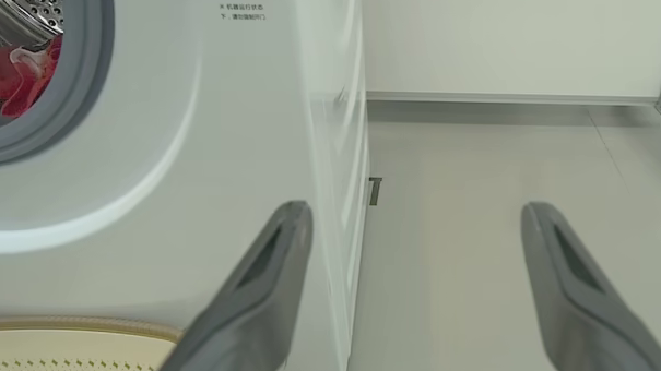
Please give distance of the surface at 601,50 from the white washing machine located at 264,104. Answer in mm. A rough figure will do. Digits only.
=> 824
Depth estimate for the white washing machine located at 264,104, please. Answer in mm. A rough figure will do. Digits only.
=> 399
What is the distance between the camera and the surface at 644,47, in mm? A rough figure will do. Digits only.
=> 956
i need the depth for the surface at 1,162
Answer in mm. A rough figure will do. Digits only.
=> 470
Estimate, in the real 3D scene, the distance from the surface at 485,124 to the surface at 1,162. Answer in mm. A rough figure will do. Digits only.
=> 926
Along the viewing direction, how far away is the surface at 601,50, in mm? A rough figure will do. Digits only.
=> 969
